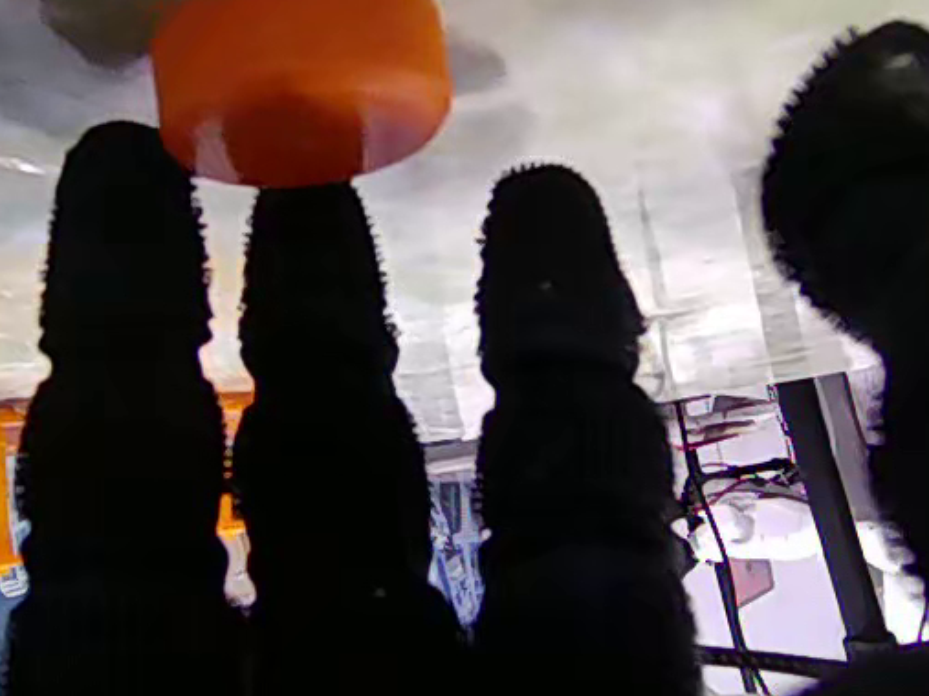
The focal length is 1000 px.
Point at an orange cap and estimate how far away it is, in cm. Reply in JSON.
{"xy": [303, 81], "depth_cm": 10.1}
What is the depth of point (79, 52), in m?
0.113
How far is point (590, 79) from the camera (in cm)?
14.3
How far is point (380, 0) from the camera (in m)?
0.103
